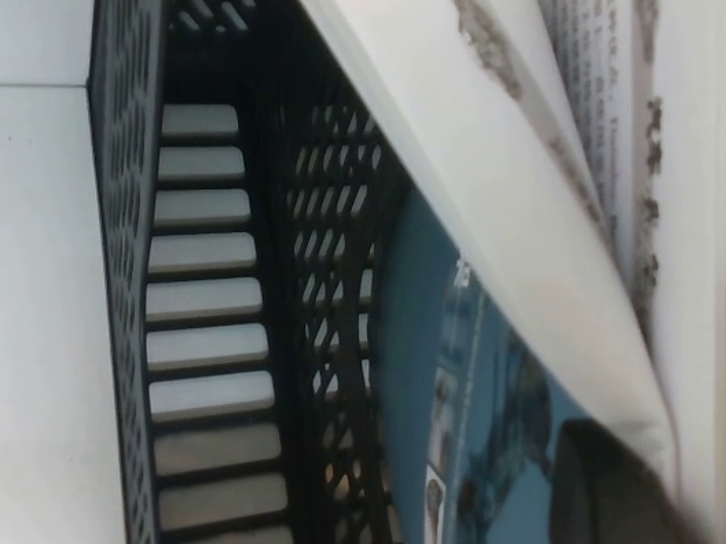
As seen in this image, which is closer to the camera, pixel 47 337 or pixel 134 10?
pixel 134 10

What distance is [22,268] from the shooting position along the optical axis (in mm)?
417

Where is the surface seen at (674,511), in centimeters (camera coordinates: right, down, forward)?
(3.7, 2.8, 10.0)

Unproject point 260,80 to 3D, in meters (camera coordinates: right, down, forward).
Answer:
(-0.057, -0.106, 0.456)

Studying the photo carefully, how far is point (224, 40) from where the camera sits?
0.434m

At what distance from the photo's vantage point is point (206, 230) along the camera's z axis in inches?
17.68

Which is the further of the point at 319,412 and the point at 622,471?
the point at 319,412

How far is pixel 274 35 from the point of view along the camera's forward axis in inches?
16.74

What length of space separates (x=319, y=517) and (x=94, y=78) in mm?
246

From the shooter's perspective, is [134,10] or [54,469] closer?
[134,10]

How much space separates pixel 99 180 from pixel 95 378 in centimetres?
10.3

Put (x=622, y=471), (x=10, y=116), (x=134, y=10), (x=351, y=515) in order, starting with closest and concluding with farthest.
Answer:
1. (x=622, y=471)
2. (x=134, y=10)
3. (x=351, y=515)
4. (x=10, y=116)

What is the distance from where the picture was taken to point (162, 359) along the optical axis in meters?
0.415

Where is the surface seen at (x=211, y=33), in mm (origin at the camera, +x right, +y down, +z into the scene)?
(-78, -123, 426)

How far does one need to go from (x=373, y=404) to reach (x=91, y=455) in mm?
147

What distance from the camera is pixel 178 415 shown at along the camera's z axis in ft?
1.318

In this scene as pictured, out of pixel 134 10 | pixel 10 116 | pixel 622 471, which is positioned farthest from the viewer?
pixel 10 116

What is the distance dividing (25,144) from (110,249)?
0.092m

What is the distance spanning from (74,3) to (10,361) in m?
0.174

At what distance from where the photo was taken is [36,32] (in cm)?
40.4

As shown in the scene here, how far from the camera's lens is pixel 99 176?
1.405ft

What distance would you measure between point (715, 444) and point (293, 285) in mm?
340

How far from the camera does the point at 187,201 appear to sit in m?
0.451
